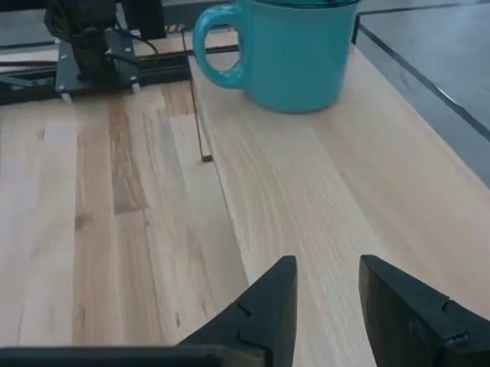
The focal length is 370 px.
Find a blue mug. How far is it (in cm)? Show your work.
Pixel: (287, 71)
Endpoints: (195, 56), (347, 56)
Size in pixels = 347 - 195 = 152 px
True size ≈ 12.9 cm
Depth = focal length × true size / size in pixels = 370 × 12.9 / 152 = 31.4 cm
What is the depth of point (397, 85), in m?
2.443
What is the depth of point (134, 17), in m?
0.710
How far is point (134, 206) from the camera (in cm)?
44.6
